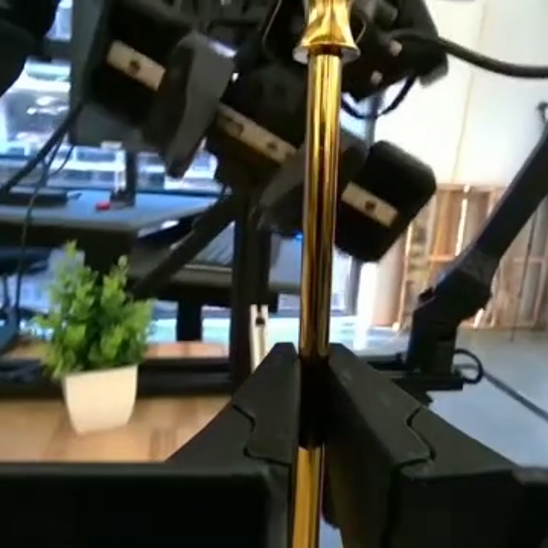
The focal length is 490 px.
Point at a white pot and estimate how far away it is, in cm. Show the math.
Position in the image: (98, 390)
Edges: (67, 405), (136, 395)
Apparent size = √((136 - 67)² + (405 - 395)²) = 70 px
Actual size ≈ 6.5 cm
Distance from the camera = focal length · actual size / apparent size = 490 · 6.5 / 70 = 45.5 cm
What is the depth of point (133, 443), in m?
0.474
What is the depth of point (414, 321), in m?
0.629
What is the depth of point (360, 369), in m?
0.091
